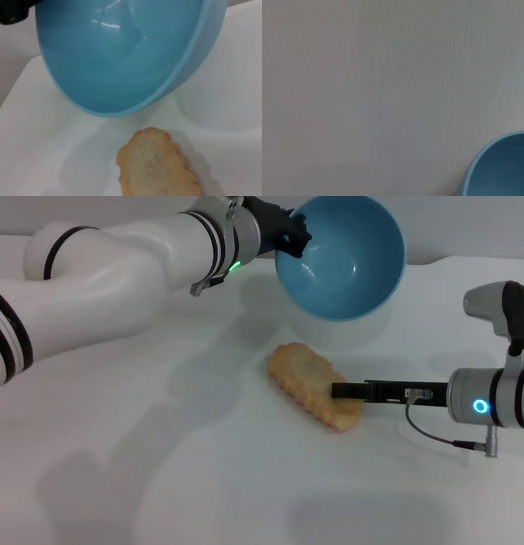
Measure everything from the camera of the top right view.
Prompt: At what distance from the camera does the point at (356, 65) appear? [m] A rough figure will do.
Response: approximately 0.25 m

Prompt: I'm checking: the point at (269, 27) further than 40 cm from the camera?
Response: no

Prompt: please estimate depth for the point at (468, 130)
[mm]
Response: approximately 396 mm

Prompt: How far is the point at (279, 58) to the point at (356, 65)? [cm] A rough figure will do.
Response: approximately 7 cm

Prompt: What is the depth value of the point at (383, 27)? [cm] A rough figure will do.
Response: approximately 25 cm

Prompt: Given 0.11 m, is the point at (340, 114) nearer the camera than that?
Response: no

